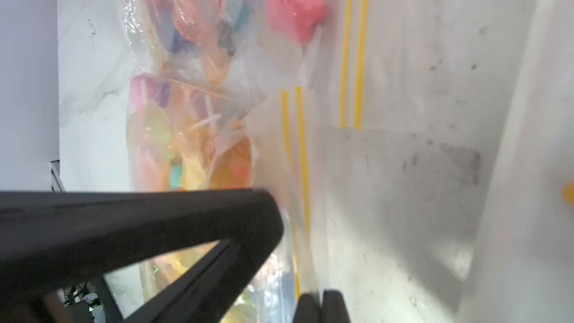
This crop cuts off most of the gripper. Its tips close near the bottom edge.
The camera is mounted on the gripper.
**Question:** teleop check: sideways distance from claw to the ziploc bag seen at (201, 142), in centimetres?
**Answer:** 5.9 cm left

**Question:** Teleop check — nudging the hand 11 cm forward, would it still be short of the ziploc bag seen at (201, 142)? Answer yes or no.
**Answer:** no

